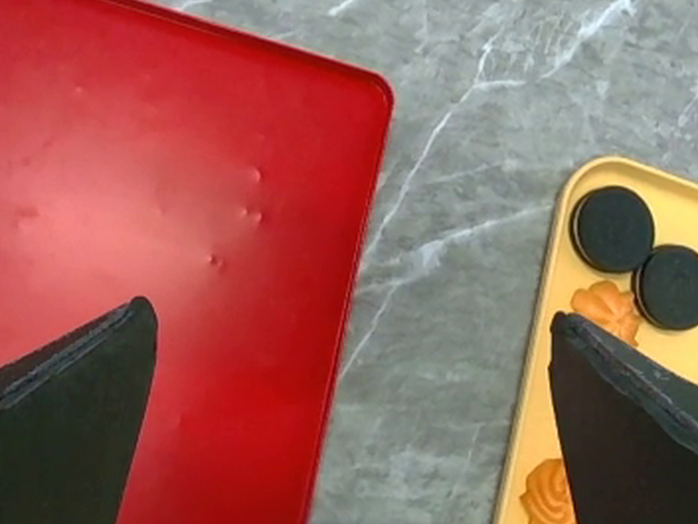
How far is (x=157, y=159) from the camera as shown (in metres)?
0.356

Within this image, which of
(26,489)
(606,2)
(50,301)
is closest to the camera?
(26,489)

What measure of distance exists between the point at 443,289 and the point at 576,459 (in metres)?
0.254

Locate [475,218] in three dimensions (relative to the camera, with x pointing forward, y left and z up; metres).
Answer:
(0.392, -0.065, 0.022)

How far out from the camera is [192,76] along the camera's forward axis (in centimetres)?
36.4

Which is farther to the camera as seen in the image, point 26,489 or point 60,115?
point 60,115

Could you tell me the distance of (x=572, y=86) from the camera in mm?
415

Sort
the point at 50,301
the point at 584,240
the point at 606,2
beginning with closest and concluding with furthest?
the point at 50,301
the point at 584,240
the point at 606,2

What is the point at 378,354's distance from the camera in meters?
0.371

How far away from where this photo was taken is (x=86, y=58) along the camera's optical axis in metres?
0.353

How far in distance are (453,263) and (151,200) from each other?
0.148 meters

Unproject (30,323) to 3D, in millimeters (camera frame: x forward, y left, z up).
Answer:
(335, 135, -26)

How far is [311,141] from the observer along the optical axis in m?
0.374

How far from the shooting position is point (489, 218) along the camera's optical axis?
394mm

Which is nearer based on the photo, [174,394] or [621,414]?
[621,414]

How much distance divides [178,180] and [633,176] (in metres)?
0.239

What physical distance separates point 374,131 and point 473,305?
10.0 cm

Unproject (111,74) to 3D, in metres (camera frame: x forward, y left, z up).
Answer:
(0.355, 0.108, 0.086)

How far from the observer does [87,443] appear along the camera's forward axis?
0.119m

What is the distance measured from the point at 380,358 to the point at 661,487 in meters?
0.282

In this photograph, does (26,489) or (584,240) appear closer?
(26,489)

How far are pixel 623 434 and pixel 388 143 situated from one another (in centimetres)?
29.3

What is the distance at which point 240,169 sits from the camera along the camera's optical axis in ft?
1.196
